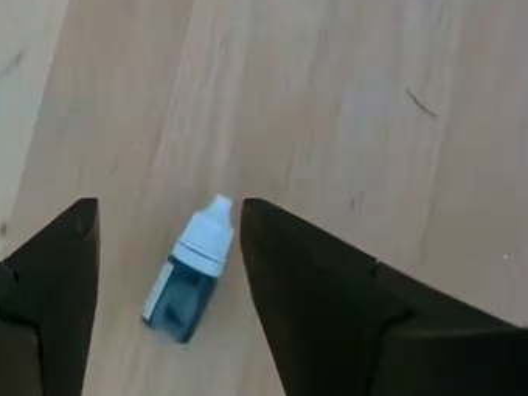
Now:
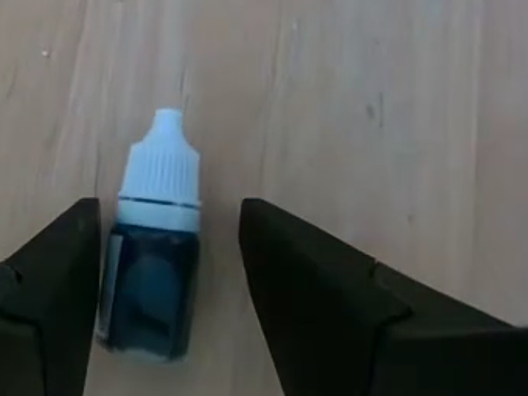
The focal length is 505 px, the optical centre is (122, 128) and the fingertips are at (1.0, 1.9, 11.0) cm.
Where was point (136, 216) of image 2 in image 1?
[184, 257]
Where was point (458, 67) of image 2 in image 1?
[419, 177]
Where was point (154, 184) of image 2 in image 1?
[201, 241]
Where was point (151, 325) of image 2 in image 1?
[175, 320]
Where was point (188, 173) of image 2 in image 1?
[223, 242]
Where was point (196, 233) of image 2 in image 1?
[217, 278]
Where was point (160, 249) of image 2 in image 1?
[192, 280]
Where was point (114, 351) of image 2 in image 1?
[149, 327]
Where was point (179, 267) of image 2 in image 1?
[200, 295]
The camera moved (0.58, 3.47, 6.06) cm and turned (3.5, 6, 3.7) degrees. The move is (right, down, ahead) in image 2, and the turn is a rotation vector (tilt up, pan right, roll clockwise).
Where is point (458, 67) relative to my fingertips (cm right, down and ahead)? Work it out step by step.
In image 1: (419, 177)
Lens distortion: small
With the camera's turn undone = (419, 177) rotated by (-3.5, -6, -3.7) degrees = (357, 188)
Disparity in y = 188 - 67 = 121 px
Pixels from centre = 188 - 128 = 60 px
Depth = (focal length * move down - pixels from centre * move ahead) / disparity = (505 * 3.47 - 60 * 6.06) / 121 = (1752.35 - 363.6) / 121 = 1388.75 / 121 = 11.5 cm
Right of the camera = (x - centre x) * depth / focal length = (458 - 122) * 11.5 / 505 = 7.7 cm
Down from the camera = (y - centre y) * depth / focal length = (67 - 128) * 11.5 / 505 = -1.4 cm
From the fingertips = (right, down, depth) - fingertips = (7.7, -1.4, 11.5) - (1.0, 1.9, 11.0) = (6.7, -3.3, 0.5) cm
Would closing now pinch that exact spot? no
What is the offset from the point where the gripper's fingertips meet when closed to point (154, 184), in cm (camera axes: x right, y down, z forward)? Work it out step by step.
In image 1: (201, 241)
Lens distortion: small
With the camera's turn undone = (201, 241) rotated by (-3.5, -6, -3.7) degrees = (156, 269)
Disparity in y = 269 - 184 = 85 px
Pixels from centre = 269 - 128 = 141 px
Depth = (focal length * move down - pixels from centre * move ahead) / disparity = (505 * 3.47 - 141 * 6.06) / 85 = (1752.35 - 854.46) / 85 = 897.89 / 85 = 10.6 cm
Right of the camera = (x - centre x) * depth / focal length = (154 - 122) * 10.6 / 505 = 0.7 cm
Down from the camera = (y - centre y) * depth / focal length = (184 - 128) * 10.6 / 505 = 1.2 cm
From the fingertips = (right, down, depth) - fingertips = (0.7, 1.2, 10.6) - (1.0, 1.9, 11.0) = (-0.3, -0.7, -0.4) cm
Would closing now pinch that exact spot? yes
